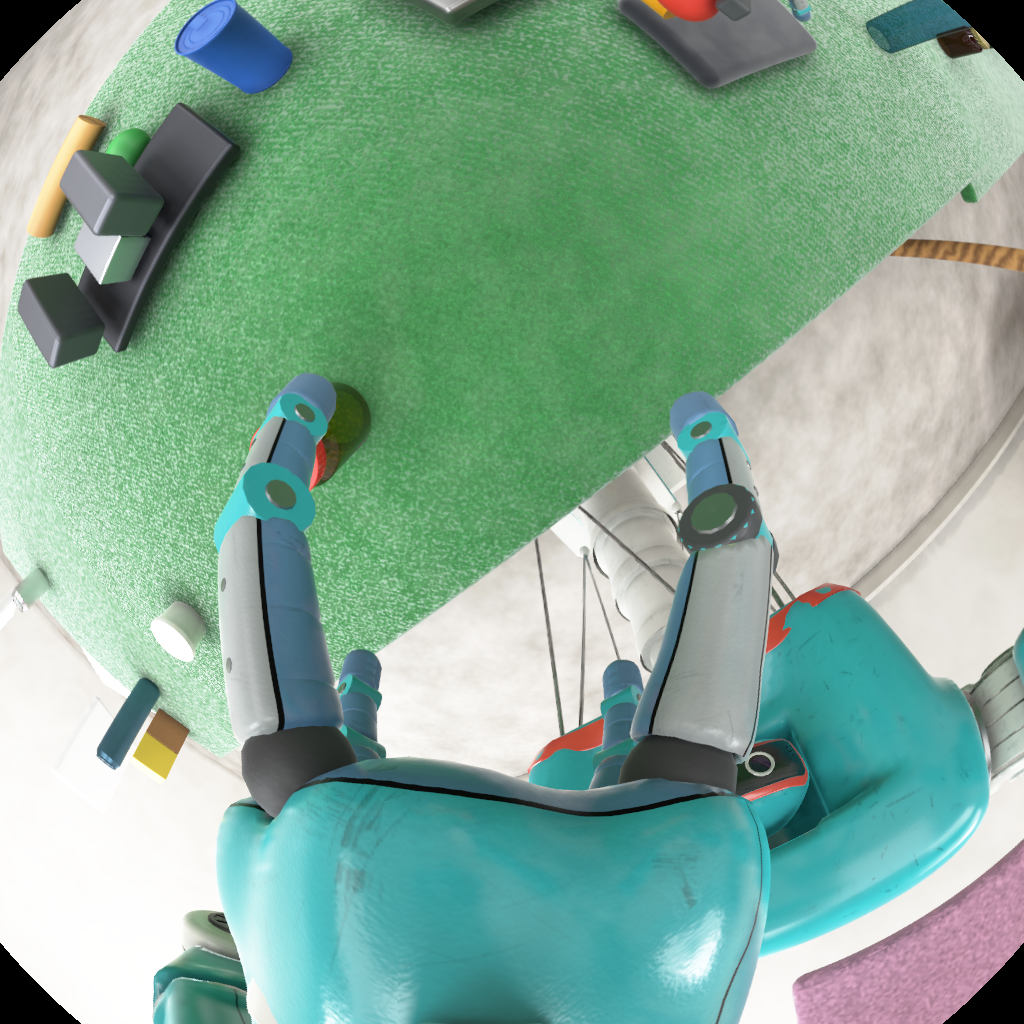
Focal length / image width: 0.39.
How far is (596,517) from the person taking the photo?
76.4cm

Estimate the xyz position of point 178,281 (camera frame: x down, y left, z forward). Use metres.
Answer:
(-0.257, 0.373, 0.288)

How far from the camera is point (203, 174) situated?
0.21 meters

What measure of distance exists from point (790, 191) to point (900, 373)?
1.48 m

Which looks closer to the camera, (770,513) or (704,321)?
(704,321)

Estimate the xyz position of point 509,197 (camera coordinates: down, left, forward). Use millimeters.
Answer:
(-277, 2, 281)

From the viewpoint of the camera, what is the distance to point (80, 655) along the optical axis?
6.422 ft

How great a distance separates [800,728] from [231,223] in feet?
2.36

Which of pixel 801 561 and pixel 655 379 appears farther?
pixel 801 561

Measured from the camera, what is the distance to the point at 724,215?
0.28 m

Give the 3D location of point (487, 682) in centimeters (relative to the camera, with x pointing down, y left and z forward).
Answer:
(77.0, 11.1, 171.0)

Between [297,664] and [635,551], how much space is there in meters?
0.62

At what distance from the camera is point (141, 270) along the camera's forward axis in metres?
0.25

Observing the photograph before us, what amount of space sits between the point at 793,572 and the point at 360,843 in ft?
6.23

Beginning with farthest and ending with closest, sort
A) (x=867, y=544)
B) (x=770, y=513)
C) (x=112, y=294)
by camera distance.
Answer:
(x=867, y=544) → (x=770, y=513) → (x=112, y=294)

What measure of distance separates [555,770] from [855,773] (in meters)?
0.29

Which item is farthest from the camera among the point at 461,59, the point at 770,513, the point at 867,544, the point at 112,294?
the point at 867,544

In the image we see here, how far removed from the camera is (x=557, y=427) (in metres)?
0.39

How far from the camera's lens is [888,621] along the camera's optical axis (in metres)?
1.34

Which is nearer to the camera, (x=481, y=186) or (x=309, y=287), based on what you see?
(x=481, y=186)

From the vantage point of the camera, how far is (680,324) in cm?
33.6

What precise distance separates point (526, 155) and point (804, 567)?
1.82m

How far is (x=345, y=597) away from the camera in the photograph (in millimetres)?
492
